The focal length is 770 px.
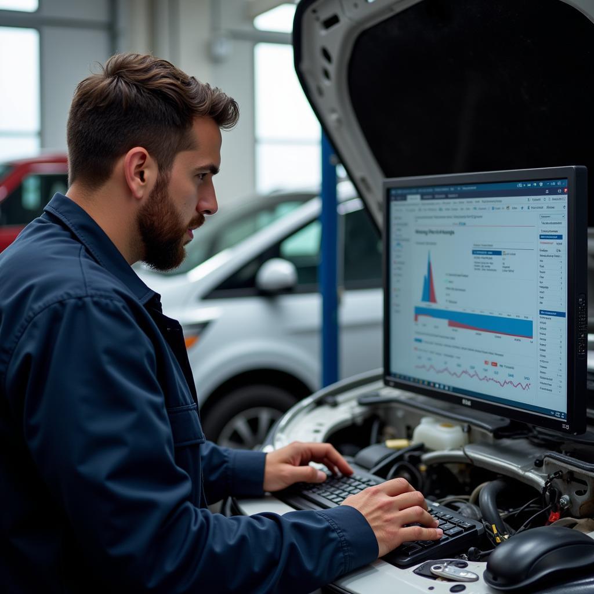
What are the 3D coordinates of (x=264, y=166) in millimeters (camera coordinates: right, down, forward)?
(-470, -1900, 11219)

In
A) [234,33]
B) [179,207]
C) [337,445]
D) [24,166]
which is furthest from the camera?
[234,33]

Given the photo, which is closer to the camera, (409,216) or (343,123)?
(409,216)

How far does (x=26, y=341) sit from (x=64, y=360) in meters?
0.08

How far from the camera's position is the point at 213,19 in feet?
34.2

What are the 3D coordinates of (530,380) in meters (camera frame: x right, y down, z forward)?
(0.48, 0.17, 1.57)

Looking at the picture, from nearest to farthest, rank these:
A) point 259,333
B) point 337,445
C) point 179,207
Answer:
point 179,207, point 337,445, point 259,333

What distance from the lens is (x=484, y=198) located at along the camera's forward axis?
165 cm

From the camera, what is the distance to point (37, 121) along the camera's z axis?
427 inches

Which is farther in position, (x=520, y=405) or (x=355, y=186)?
(x=355, y=186)

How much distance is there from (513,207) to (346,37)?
2.60ft

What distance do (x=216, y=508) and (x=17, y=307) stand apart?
0.87m

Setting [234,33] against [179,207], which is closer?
[179,207]

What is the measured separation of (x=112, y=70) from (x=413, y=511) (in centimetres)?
99

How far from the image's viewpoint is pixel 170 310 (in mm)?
3857

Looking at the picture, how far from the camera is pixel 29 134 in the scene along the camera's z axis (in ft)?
35.3

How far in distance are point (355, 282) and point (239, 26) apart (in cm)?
742

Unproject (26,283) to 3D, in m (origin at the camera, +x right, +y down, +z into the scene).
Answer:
(-0.43, -0.02, 1.22)

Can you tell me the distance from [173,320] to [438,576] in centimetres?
64

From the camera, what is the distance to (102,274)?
4.10 feet

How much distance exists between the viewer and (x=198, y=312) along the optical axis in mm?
3895

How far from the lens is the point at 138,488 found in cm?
112

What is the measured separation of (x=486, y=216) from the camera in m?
1.65
